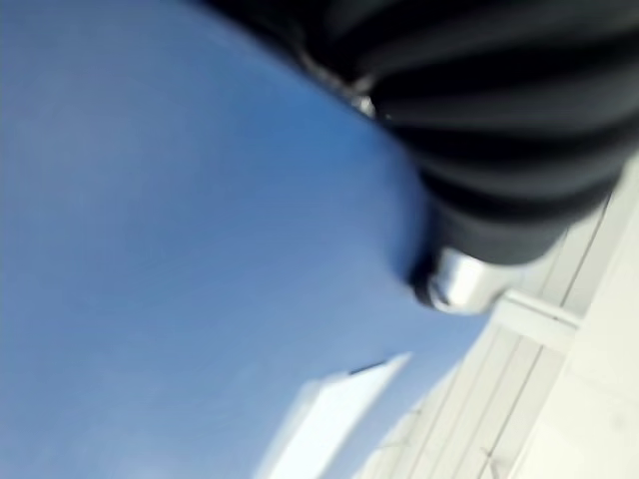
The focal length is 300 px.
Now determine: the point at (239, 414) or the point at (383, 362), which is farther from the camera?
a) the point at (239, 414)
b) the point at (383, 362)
b)

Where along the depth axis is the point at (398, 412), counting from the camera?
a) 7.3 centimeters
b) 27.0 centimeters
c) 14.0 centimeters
c)

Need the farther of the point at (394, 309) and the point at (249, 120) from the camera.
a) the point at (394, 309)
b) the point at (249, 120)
a)

